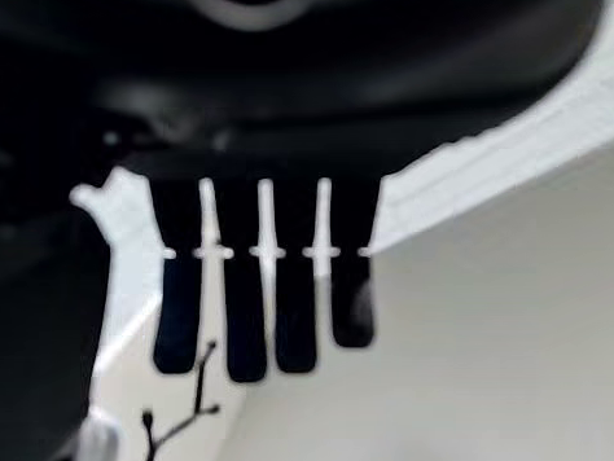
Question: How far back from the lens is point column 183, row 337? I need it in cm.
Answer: Its depth is about 10.9cm.

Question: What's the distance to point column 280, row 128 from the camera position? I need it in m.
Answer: It's roughly 0.064m from the lens.

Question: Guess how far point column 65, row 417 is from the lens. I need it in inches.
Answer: Depth: 3.2in.

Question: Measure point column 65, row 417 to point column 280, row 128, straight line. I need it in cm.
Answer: Just about 7.7cm.

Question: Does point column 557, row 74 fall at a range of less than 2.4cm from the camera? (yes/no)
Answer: No.

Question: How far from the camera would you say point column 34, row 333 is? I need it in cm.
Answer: Point column 34, row 333 sits about 6.8cm away.

